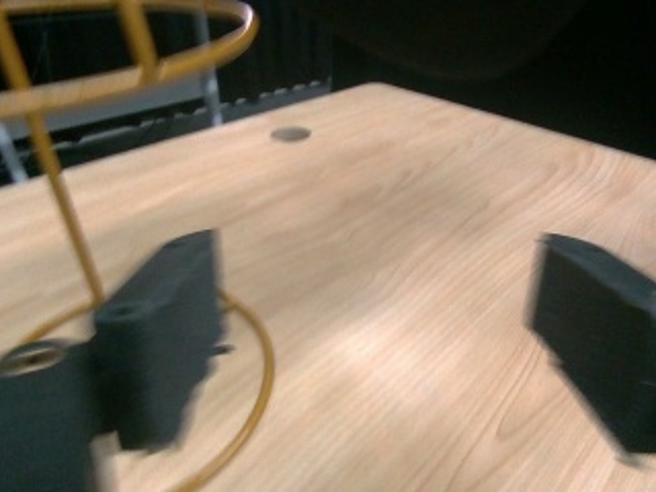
Of the spot at pixel (179, 124) and the spot at pixel (251, 441), the one nearer the lens is the spot at pixel (251, 441).
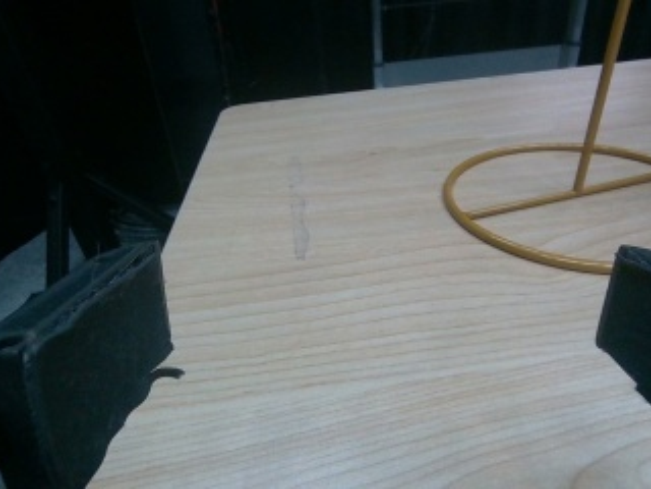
Of the spot at pixel (550, 102) and the spot at pixel (357, 353), the one nearer the lens is the spot at pixel (357, 353).
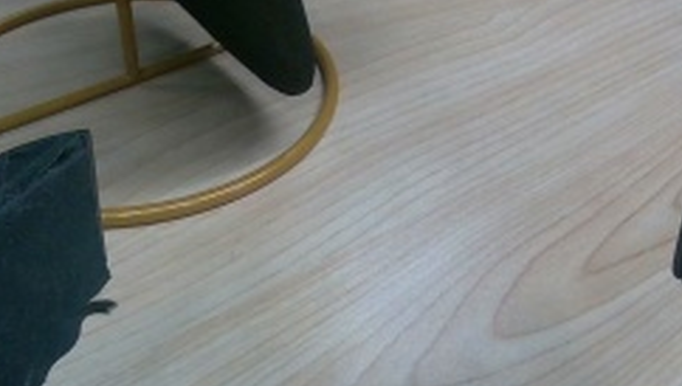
Of the spot at pixel (635, 269) and the spot at pixel (562, 80), the one nearer the lens is the spot at pixel (635, 269).
